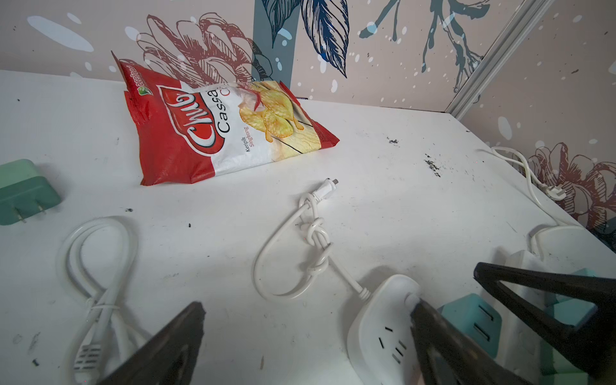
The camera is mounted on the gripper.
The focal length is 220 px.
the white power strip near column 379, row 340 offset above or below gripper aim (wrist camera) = Down 10.0 cm
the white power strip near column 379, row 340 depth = 18.1 cm
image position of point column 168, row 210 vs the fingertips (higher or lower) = Higher
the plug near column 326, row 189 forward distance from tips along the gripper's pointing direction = 21.1 cm
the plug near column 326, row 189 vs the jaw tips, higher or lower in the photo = Higher
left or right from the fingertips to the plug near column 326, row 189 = Right
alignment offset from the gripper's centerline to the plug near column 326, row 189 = Right 3.1 cm, then down 5.1 cm
